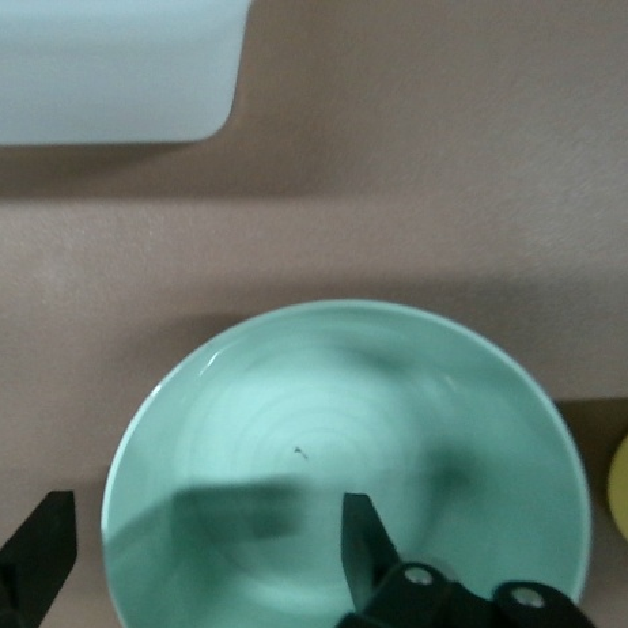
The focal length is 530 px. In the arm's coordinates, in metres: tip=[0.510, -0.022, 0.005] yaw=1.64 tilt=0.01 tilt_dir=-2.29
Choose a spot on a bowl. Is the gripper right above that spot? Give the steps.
Bowl: pixel (345, 435)
Spot straight below the gripper: (209, 518)
Error right in the picture ≈ 0.045 m
Error up in the picture ≈ 0.026 m
Picture right, in the arm's axes = (cos(yaw), sin(yaw)) = (cos(1.64), sin(1.64)) = (-0.069, 0.998)
Picture up, in the arm's axes = (-sin(yaw), cos(yaw)) = (-0.998, -0.069)
Move = error right × picture right + error up × picture up = 0.045 × (-0.069, 0.998) + 0.026 × (-0.998, -0.069) = (-0.029, 0.043) m
Goal = tip + move = (0.510, -0.022) + (-0.029, 0.043) = (0.481, 0.021) m
Distance to move = √((-0.029)² + 0.043²) = 0.052 m
Lined up (within 0.02 m)? 0.052 ≥ 0.02, so no
